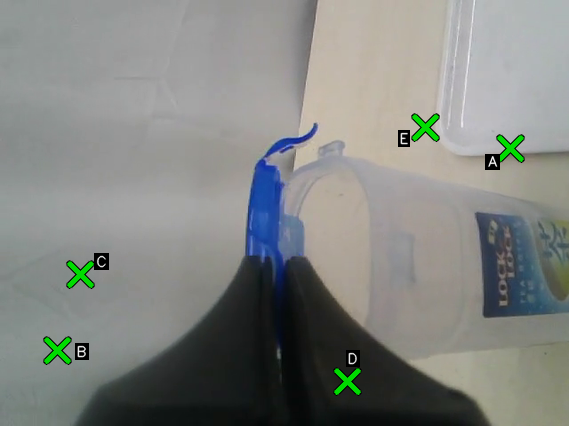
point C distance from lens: 19.0 inches.
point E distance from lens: 14.2 inches.
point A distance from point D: 10.5 inches.
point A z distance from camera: 11.2 inches.
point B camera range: 18.8 inches.
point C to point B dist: 3.3 inches.
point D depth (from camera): 2.4 inches.
